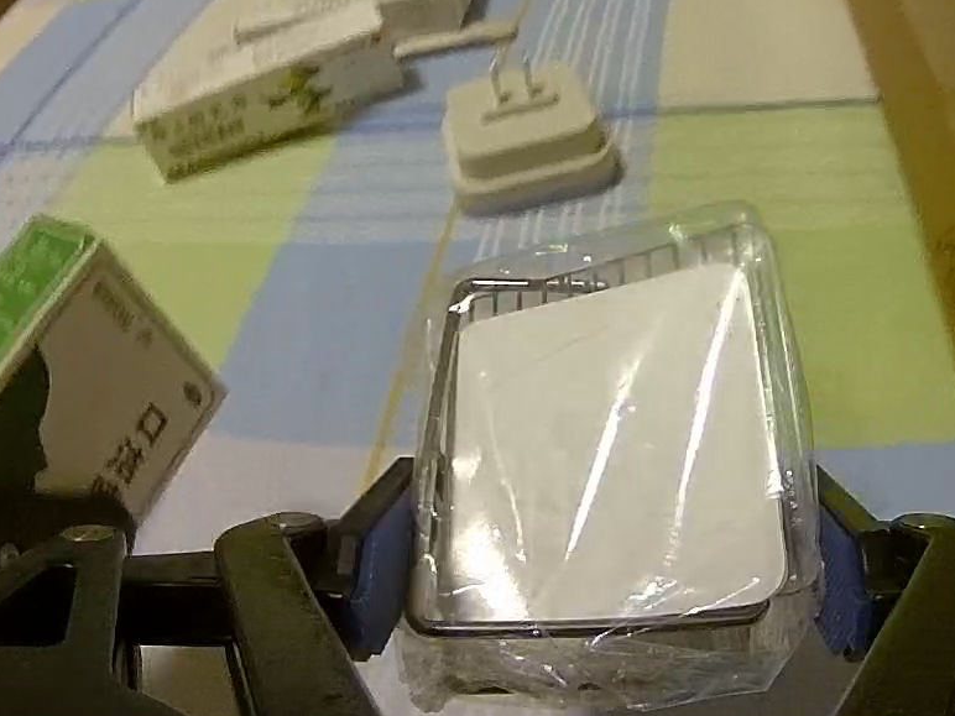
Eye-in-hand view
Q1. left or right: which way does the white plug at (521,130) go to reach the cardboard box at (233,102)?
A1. left

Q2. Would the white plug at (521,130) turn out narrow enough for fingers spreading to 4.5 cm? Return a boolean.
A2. false

